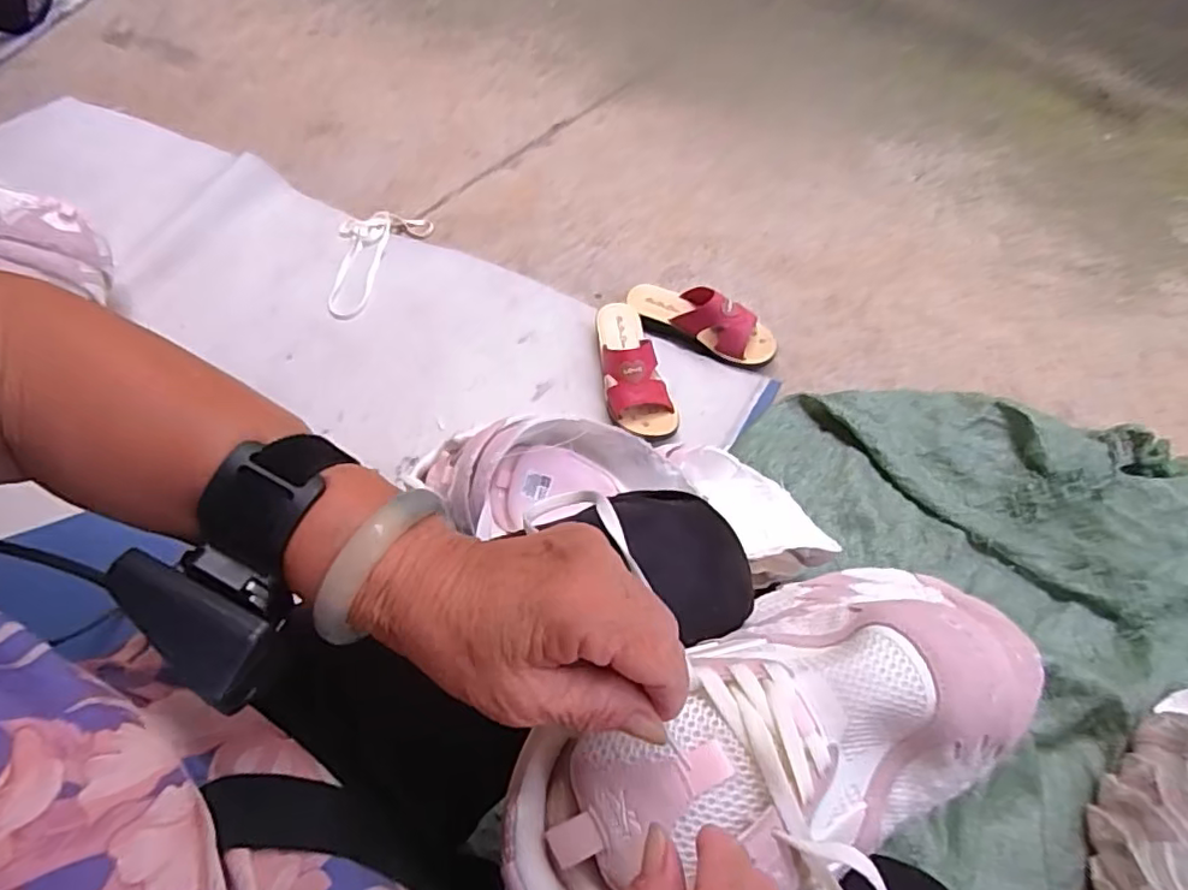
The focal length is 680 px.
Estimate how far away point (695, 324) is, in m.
0.948
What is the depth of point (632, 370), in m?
0.892
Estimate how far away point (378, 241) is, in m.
1.095
